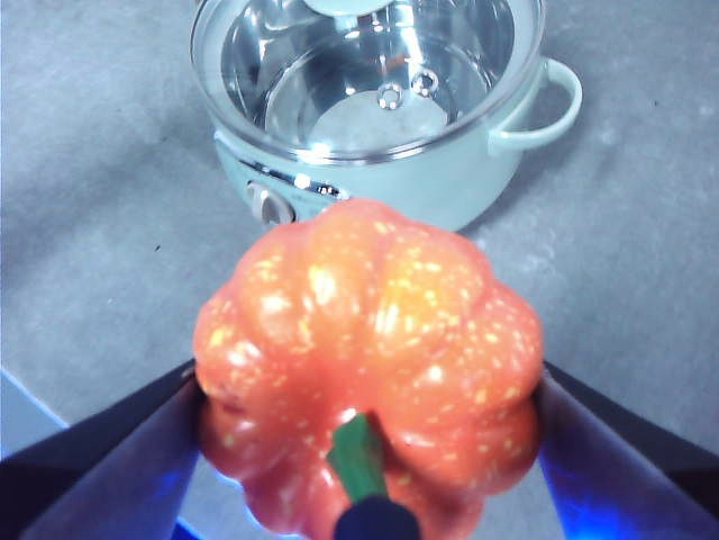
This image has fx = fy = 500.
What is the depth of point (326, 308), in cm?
9.3
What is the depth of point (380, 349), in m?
0.094
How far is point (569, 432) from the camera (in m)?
0.105
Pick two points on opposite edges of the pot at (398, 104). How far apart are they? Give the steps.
True size: about 23.2 cm
Edge pixels: (211, 114), (576, 114)
Size in pixels = 576 - 211 = 365 px
